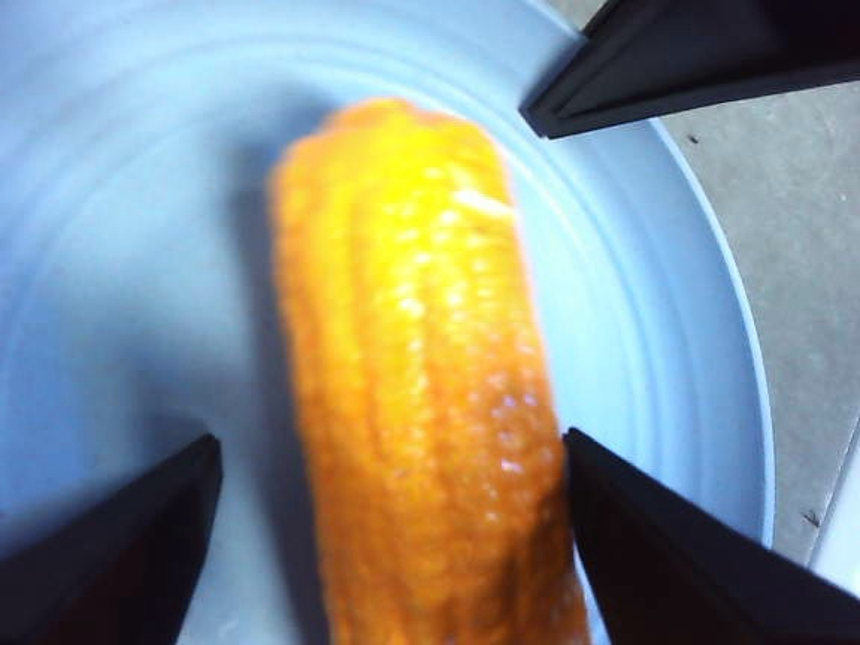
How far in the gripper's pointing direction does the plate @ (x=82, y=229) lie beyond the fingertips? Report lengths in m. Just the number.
0.025
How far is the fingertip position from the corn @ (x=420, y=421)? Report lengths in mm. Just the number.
21
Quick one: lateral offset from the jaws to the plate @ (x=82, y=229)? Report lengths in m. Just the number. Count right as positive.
-0.062
